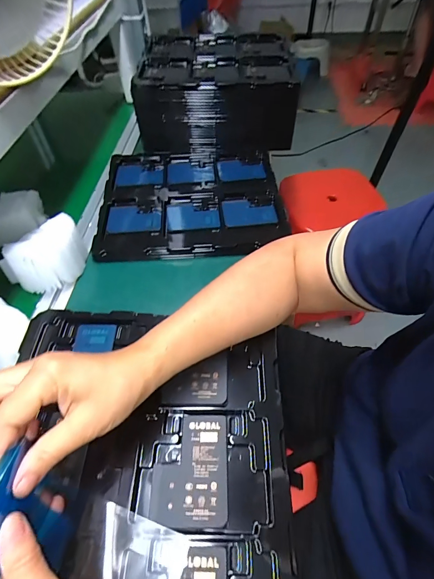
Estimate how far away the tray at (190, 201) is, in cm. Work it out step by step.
Edge pixels: (94, 236), (290, 228)
Physical size ≈ 36.2 cm
Size in pixels = √((290 − 94)² + (236 − 228)²) = 196 px
Focal length ≈ 320 px
Distance = focal length × physical size ÷ size in pixels = 320 × 36.2 ÷ 196 = 59.1 cm
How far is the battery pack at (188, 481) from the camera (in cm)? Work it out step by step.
Edge pixels: (189, 415), (189, 530)
Physical size ≈ 10.5 cm
Size in pixels = 530 − 415 = 115 px
Distance = focal length × physical size ÷ size in pixels = 320 × 10.5 ÷ 115 = 29.2 cm
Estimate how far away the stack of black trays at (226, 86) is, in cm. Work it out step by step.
Edge pixels: (131, 91), (300, 91)
Physical size ≈ 37.0 cm
Size in pixels = 300 − 131 = 169 px
Distance = focal length × physical size ÷ size in pixels = 320 × 37.0 ÷ 169 = 70.1 cm
